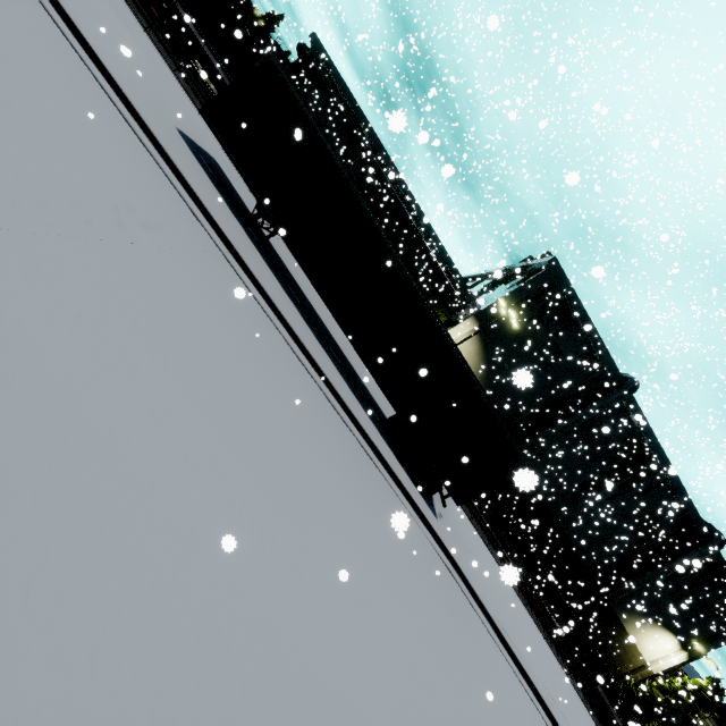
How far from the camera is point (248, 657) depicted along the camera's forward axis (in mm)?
3441

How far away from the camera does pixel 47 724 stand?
206 cm

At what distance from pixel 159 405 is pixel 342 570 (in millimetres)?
3590

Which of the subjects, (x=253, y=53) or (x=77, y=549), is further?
(x=253, y=53)

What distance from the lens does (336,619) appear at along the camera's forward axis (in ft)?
16.3

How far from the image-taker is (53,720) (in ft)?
6.88

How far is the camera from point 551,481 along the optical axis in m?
33.7

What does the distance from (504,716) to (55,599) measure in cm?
1051

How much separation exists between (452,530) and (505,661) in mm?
4028

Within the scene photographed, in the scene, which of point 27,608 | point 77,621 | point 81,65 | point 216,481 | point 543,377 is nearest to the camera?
point 27,608

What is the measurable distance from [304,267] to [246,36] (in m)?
19.3

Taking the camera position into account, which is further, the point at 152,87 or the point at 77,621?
the point at 152,87

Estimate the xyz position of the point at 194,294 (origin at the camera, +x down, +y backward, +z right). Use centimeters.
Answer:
(-126, -668, -310)

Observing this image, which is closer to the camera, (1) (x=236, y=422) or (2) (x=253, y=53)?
(1) (x=236, y=422)

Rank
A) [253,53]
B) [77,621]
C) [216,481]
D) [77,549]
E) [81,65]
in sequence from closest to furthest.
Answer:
1. [77,621]
2. [77,549]
3. [216,481]
4. [81,65]
5. [253,53]

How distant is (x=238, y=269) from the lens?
9523 mm

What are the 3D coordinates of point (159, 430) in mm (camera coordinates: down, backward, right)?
(754, -4055, -2274)

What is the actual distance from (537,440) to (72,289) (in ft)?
109

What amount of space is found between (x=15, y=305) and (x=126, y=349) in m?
1.10

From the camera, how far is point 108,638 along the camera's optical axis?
2.56 meters

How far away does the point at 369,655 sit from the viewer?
517 cm

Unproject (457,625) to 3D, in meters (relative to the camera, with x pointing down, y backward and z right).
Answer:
(6.66, -9.20, 2.40)

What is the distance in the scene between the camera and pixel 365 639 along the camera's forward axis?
17.5 ft
